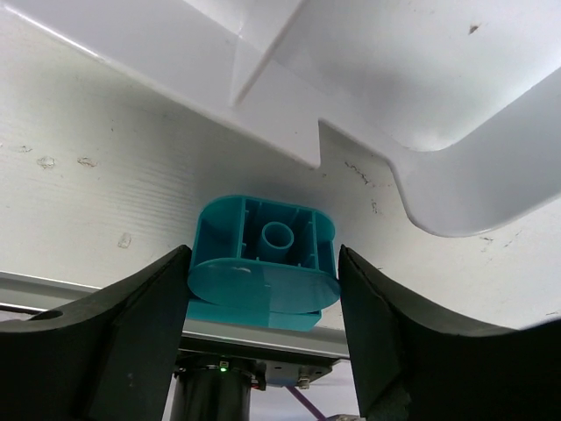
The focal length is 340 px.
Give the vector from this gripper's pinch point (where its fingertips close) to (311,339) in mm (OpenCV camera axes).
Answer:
(32, 88, 138)

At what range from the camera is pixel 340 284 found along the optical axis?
10.9 cm

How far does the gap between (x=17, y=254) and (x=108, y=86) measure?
126 mm

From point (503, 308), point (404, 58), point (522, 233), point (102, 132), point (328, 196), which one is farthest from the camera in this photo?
point (503, 308)

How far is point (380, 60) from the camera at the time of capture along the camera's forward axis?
0.094 metres

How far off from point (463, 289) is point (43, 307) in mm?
266

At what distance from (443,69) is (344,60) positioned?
0.095 ft

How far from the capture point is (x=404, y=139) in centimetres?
11.6

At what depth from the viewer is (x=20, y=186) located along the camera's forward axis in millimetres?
136

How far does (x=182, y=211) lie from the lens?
14.9cm

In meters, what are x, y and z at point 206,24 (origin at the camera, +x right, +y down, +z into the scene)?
(-0.018, -0.047, 0.084)

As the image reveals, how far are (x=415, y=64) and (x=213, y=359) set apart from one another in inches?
9.92

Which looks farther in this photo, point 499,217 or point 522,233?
point 522,233

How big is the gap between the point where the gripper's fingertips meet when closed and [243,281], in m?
0.023

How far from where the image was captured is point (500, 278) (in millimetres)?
198

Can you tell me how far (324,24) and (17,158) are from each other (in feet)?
0.385

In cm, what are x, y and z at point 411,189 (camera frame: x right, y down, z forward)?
(4.0, -0.8, 10.4)

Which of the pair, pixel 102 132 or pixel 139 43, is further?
pixel 102 132

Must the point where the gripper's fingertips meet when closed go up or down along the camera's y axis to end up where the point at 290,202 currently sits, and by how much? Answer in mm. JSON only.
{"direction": "up", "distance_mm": 22}

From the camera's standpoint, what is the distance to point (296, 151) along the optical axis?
7.7 centimetres

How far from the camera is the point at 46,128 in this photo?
114 millimetres

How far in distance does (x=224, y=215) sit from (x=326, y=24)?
7.9cm

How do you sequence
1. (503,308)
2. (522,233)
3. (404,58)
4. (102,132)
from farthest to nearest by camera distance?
(503,308)
(522,233)
(102,132)
(404,58)

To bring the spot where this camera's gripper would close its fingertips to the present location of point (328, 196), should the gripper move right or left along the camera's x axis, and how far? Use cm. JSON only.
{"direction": "right", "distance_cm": 2.6}

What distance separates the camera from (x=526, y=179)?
9.5 centimetres

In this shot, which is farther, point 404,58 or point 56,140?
point 56,140

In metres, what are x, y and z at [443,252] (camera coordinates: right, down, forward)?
(0.084, 0.019, 0.175)
